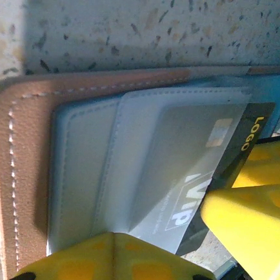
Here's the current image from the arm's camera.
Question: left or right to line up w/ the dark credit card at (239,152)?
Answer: Right

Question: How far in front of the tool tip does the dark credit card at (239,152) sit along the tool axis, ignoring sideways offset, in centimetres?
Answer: 3.3 cm

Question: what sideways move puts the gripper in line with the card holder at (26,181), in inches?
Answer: Left: 0.9 in

